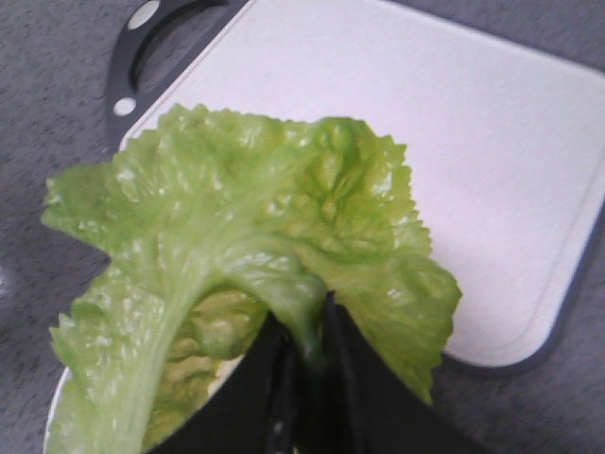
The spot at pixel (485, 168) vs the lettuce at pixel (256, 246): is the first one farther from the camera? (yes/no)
Yes
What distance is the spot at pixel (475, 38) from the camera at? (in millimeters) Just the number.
359
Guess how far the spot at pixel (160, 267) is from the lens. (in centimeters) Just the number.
13.2
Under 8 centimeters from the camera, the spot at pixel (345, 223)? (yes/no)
No
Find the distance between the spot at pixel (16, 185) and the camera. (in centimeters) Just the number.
34.5
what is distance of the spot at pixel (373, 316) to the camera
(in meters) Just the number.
0.129
